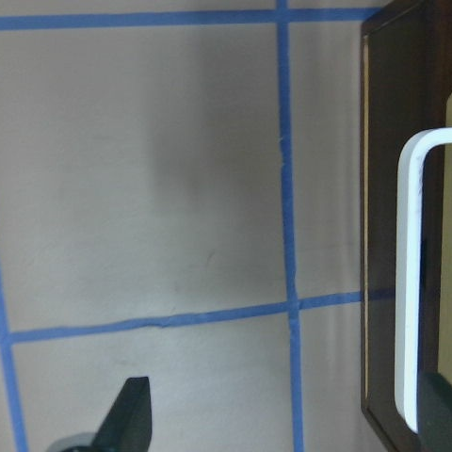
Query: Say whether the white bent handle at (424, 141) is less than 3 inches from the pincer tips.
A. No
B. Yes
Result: A. No
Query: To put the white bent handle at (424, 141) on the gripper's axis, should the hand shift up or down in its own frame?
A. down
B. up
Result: B. up
